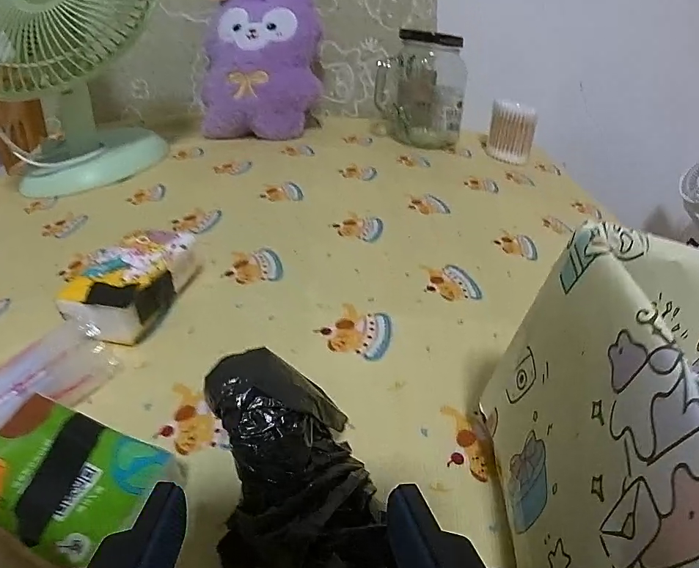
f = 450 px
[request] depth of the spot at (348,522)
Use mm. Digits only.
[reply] 111
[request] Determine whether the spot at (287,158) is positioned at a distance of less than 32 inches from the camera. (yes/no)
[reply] Yes.
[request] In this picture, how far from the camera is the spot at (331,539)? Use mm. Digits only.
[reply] 103
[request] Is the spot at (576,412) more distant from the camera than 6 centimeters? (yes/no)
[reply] Yes.
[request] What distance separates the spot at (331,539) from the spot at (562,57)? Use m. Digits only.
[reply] 0.678
